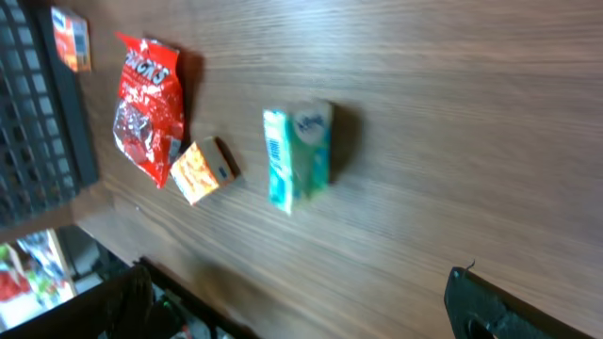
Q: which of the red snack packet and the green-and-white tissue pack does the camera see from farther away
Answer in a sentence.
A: That's the red snack packet.
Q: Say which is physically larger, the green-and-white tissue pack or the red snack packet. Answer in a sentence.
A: bigger is the red snack packet
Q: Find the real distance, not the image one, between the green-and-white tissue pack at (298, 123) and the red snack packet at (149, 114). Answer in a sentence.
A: It comes to 21.0 centimetres.
